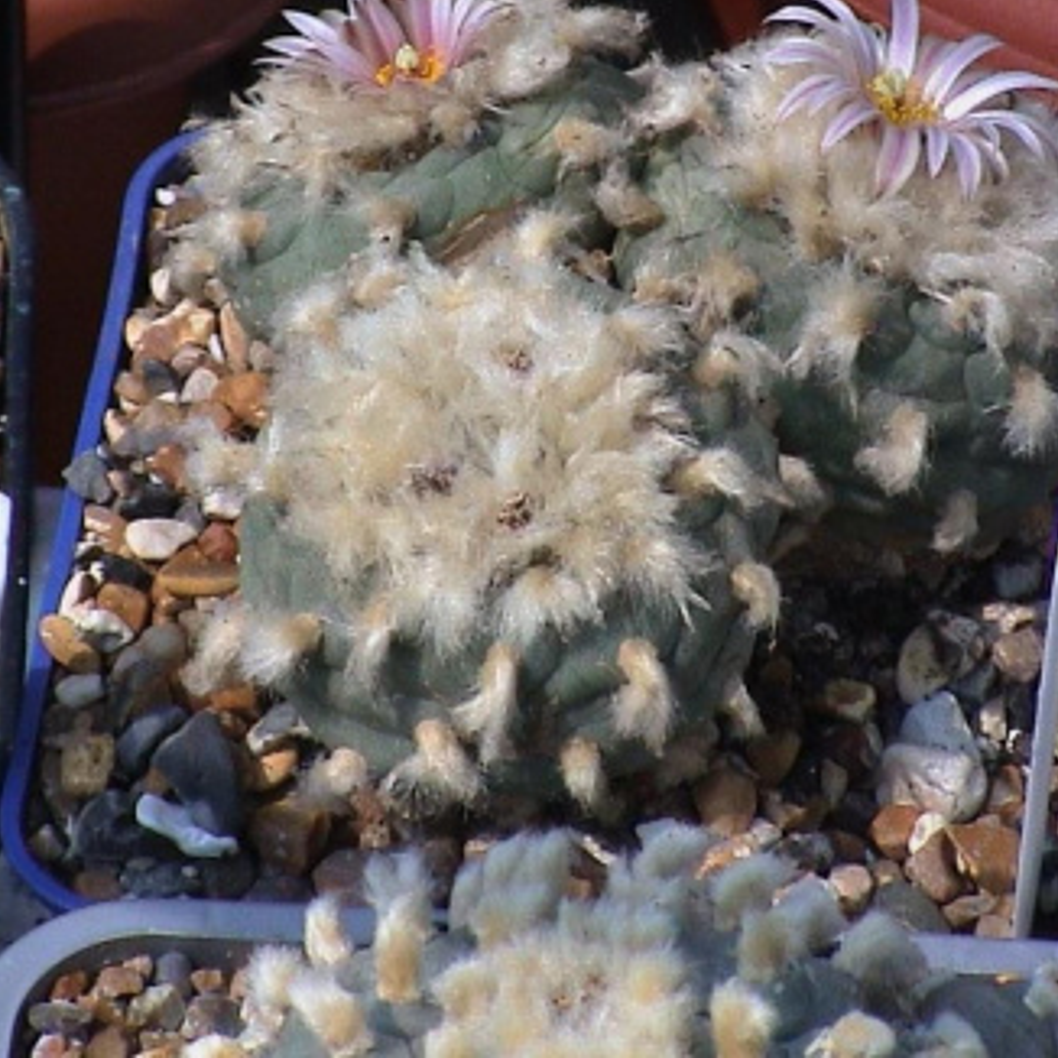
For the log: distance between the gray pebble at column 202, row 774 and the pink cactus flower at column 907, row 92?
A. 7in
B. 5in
B
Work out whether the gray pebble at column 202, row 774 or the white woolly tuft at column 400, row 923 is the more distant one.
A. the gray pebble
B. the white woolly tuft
A
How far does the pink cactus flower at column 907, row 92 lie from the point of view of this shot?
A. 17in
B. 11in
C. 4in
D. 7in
A
